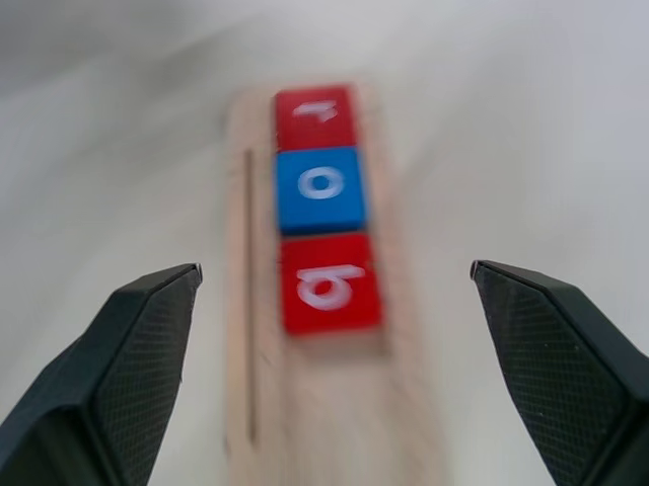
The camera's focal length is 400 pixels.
- Can you tell me whether the spot at pixel 568,427 or the spot at pixel 403,341 is closer to the camera?
- The spot at pixel 568,427
- does the spot at pixel 343,397 sit closer to the lens than the spot at pixel 564,338 does
True or false?
- False
- how far away is the spot at pixel 580,350 from the camera in this shot
- 6.3 centimeters
- distance from the spot at pixel 403,341 to the spot at pixel 580,350?
- 6.4 centimeters
- The spot at pixel 370,249 — depth?
- 13.3 centimeters
- what is distance between the spot at pixel 229,415 and the spot at pixel 568,427
- 8.7 centimeters
- Straight-line distance, the spot at pixel 564,338 to the spot at pixel 343,397?
- 7.0 centimeters
- I'd like the distance from the camera to the spot at pixel 229,415.
- 11.7 centimeters
